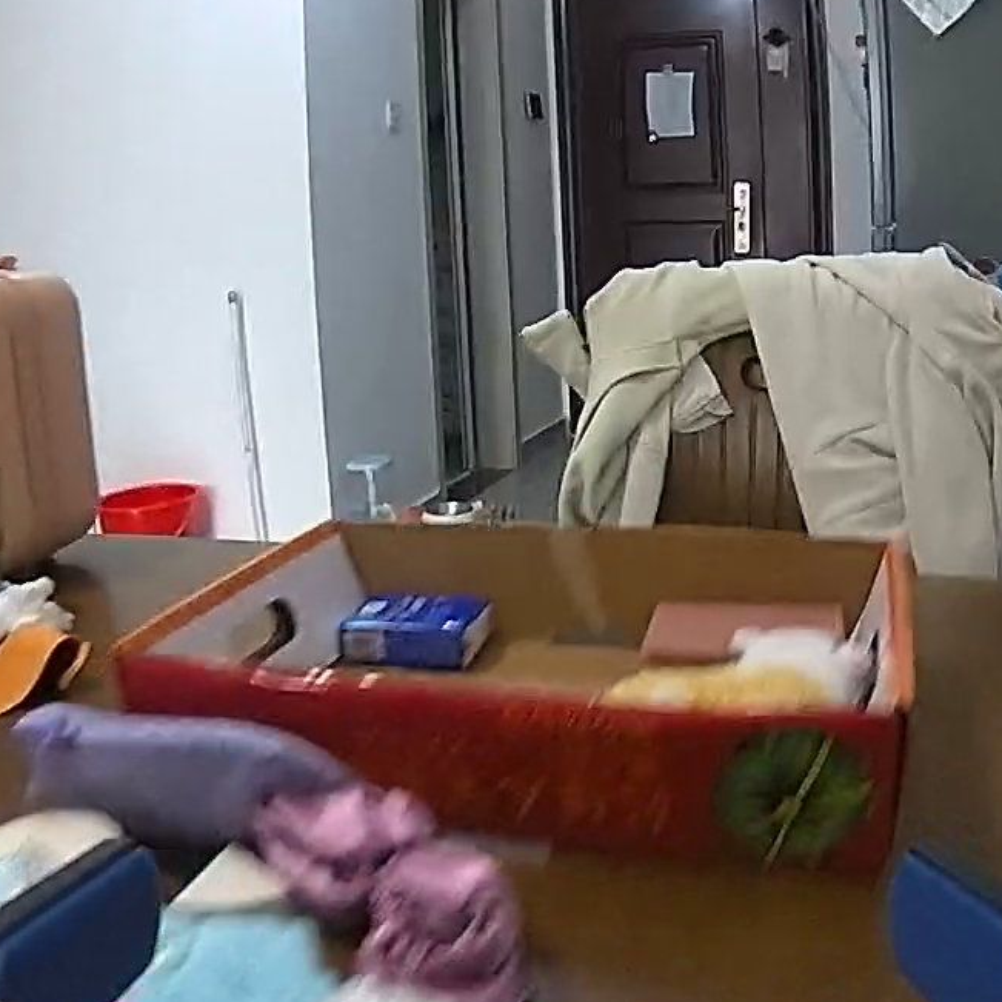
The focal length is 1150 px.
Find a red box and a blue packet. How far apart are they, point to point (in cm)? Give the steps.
Red box: pixel (525, 779), depth ~ 43.0 cm
Blue packet: pixel (413, 625), depth ~ 61.7 cm
Offset across the image ~ 8.0 cm
Depth offset = 61.7 - 43.0 = 18.7 cm
Total distance = sqrt(offset across the image**2 + depth offset**2) = sqrt(8.0**2 + 18.7**2) = 20.3 cm
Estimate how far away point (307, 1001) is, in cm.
30.3
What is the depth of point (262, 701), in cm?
45.1
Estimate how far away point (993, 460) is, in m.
1.154
